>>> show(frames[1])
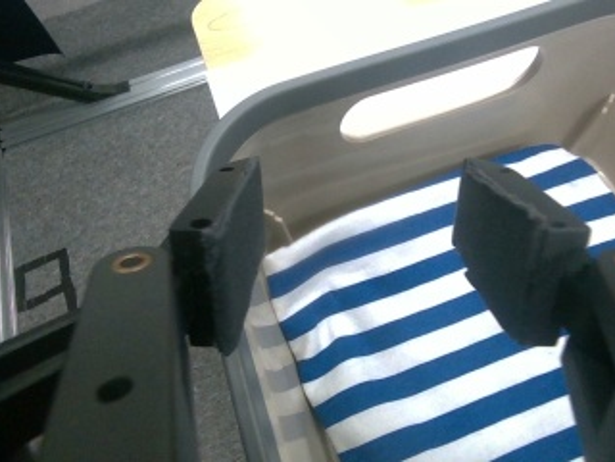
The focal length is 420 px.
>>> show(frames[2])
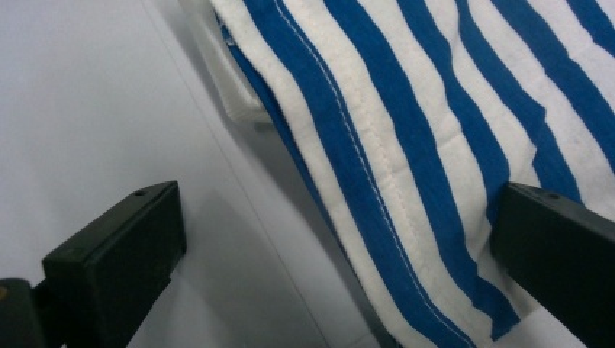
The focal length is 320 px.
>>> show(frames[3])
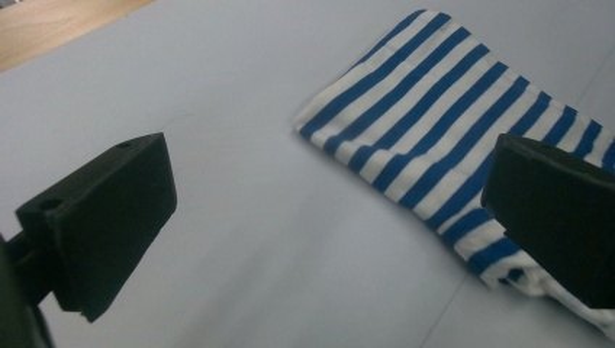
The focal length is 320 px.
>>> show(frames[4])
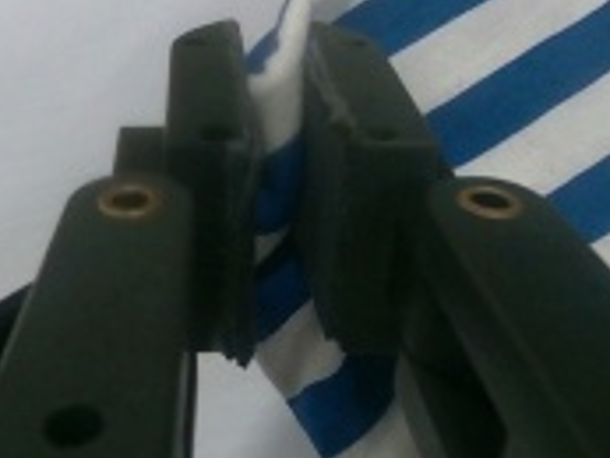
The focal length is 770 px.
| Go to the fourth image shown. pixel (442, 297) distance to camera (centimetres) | 8 |
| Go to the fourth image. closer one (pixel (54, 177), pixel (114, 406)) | pixel (114, 406) |
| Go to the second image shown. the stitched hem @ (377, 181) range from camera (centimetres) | 8 |
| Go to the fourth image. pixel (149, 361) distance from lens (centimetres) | 6 |
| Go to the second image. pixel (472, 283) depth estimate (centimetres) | 8 |
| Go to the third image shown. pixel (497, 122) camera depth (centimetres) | 20 |
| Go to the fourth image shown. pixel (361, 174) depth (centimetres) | 9 |
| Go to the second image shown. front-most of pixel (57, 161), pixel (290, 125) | pixel (290, 125) |
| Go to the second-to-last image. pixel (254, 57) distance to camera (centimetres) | 23 |
